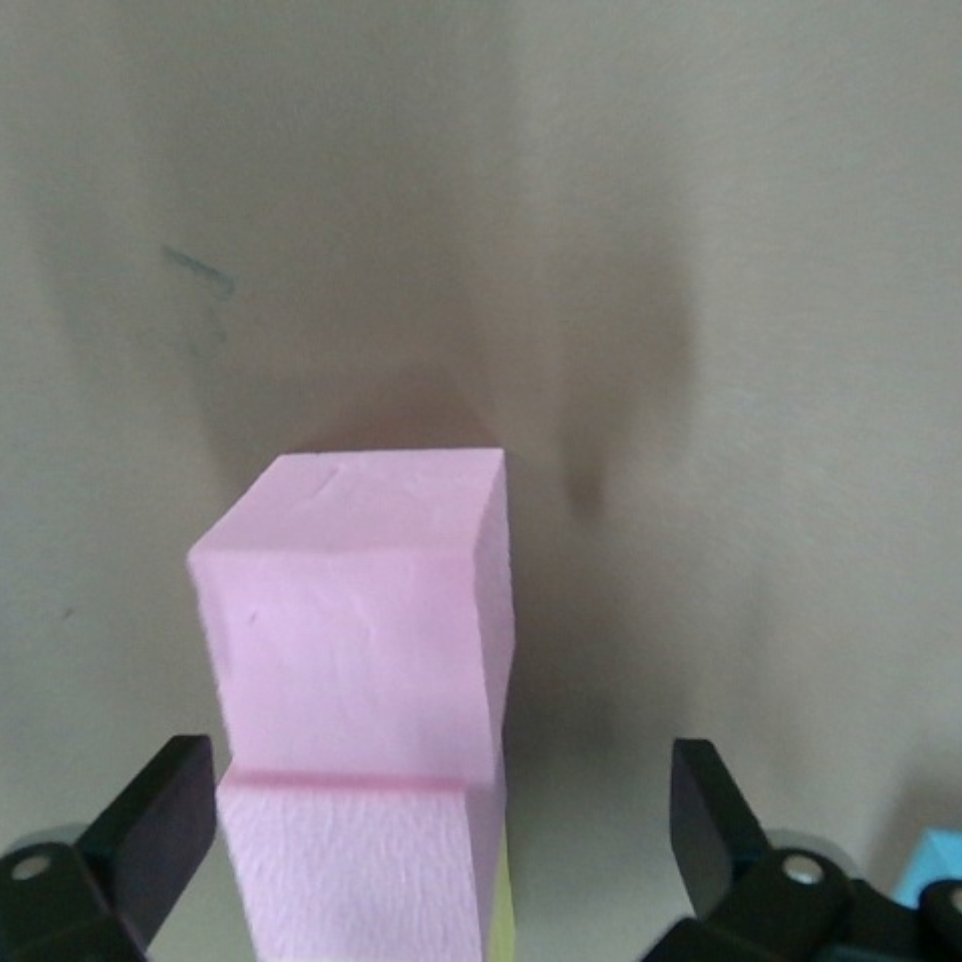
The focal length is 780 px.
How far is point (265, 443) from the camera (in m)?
0.214
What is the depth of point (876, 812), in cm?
24.0
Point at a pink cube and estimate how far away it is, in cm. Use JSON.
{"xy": [353, 582], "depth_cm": 15.9}
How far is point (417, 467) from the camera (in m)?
0.199
